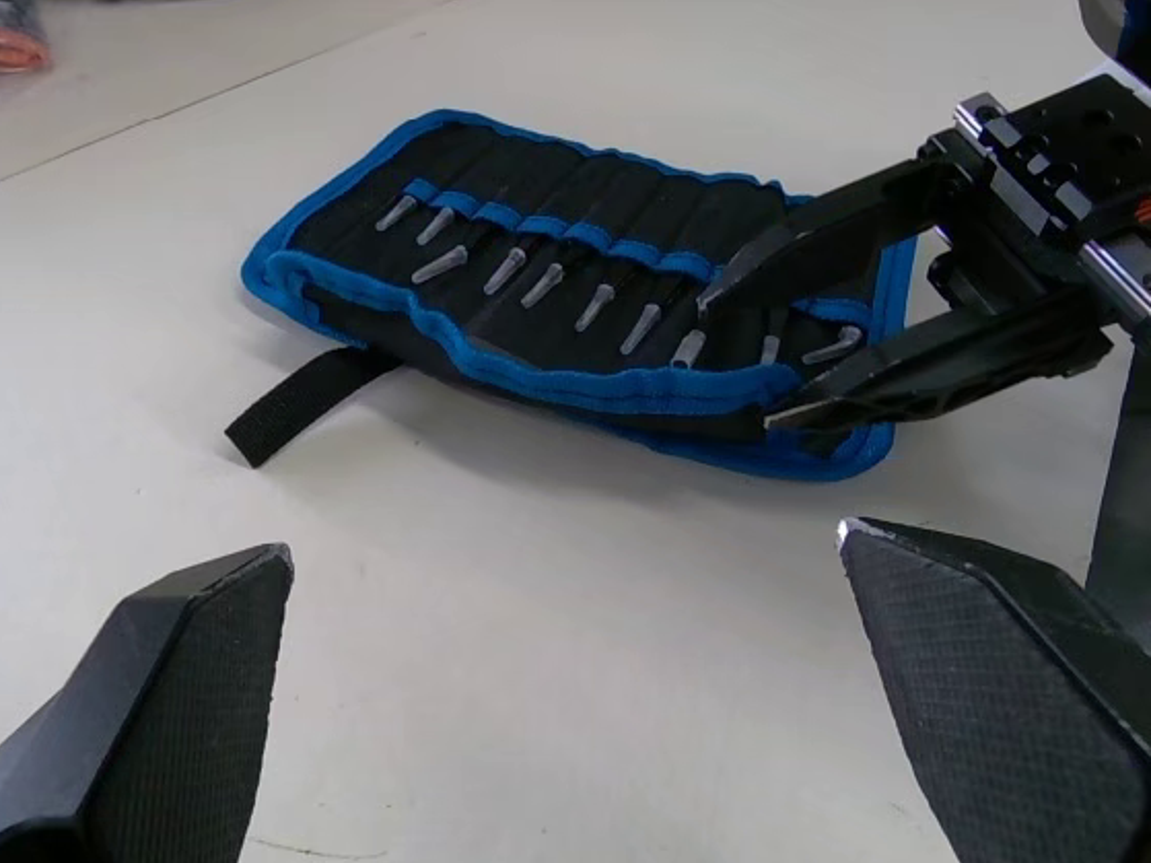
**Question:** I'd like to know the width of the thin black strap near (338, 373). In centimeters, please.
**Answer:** 1.5 cm

